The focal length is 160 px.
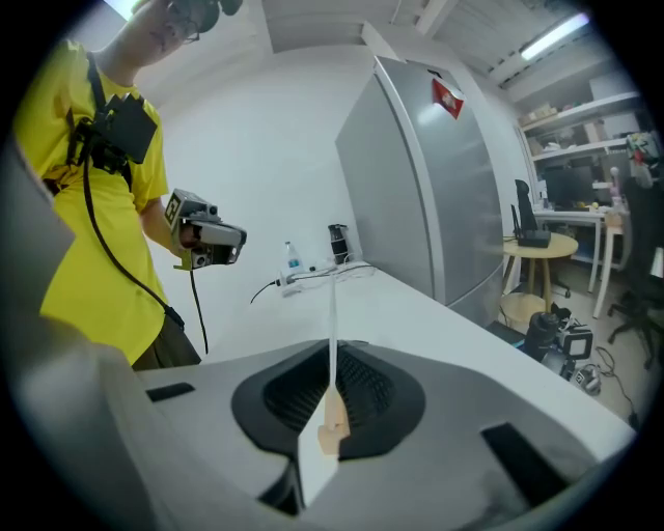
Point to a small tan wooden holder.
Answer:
(330, 427)

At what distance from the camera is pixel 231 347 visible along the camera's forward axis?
13.88 inches

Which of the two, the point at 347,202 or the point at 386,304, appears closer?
the point at 386,304

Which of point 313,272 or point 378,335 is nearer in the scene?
point 378,335

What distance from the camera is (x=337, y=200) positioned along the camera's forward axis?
952mm

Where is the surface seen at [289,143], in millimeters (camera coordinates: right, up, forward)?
(-280, 780, 863)

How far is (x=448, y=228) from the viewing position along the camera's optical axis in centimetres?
37.7

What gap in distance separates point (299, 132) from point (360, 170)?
0.59 meters

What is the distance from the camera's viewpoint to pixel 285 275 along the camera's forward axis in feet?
3.27

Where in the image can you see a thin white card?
(333, 333)

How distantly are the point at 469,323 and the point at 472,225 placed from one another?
1.171 feet

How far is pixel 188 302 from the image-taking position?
0.91 meters

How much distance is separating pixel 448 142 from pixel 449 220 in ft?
0.84

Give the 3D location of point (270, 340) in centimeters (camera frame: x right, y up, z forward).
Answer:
(-15.9, -19.9, 35.9)

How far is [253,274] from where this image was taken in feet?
3.20

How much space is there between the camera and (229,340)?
39.0cm

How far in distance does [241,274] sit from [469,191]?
125.0 centimetres

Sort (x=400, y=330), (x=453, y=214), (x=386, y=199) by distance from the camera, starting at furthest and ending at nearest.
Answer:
(x=386, y=199) → (x=453, y=214) → (x=400, y=330)

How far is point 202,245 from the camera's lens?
260 mm
